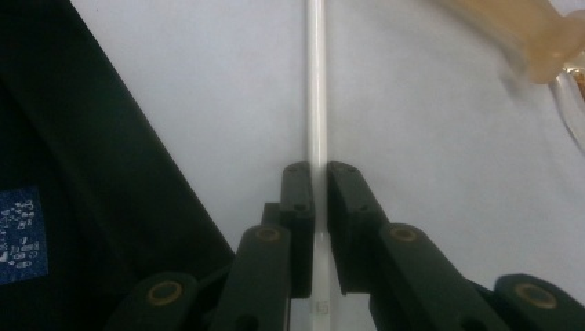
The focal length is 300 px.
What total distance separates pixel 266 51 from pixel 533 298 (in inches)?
3.87

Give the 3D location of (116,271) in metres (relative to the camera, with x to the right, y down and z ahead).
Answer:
(-0.104, 0.062, 0.176)

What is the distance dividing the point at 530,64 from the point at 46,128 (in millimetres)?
217

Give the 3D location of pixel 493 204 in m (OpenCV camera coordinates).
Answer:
(0.074, 0.014, 0.109)

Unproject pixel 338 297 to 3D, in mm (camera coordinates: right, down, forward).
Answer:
(15, 43, 97)

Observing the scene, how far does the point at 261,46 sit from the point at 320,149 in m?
0.043

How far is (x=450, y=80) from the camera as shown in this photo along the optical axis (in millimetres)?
106

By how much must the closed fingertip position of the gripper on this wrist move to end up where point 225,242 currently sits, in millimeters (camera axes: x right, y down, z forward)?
(-34, 23, 2)

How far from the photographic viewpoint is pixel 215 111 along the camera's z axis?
10.9cm

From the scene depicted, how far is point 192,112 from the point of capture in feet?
0.358

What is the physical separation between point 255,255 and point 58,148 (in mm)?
157

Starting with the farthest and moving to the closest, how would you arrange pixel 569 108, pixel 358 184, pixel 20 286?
pixel 20 286
pixel 569 108
pixel 358 184

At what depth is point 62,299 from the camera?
0.170 m

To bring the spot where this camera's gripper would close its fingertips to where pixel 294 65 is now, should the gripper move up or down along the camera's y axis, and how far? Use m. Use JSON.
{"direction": "up", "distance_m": 0.042}

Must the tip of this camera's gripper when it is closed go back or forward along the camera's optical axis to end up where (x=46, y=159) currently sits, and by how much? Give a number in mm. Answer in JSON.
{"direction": "forward", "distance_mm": 48}

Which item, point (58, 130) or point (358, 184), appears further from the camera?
point (58, 130)

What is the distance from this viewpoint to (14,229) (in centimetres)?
15.2

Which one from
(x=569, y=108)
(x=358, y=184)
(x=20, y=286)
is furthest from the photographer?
(x=20, y=286)

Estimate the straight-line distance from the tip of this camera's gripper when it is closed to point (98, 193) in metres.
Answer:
0.129

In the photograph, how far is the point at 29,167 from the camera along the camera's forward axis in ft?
0.512

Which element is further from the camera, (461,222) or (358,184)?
(461,222)

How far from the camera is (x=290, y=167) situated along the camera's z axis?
3.99 inches

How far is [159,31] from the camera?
0.351ft

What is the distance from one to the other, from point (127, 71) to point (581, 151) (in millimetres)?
166

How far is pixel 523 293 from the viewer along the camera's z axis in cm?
5.2

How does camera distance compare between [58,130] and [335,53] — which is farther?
[58,130]

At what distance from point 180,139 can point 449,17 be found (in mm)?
105
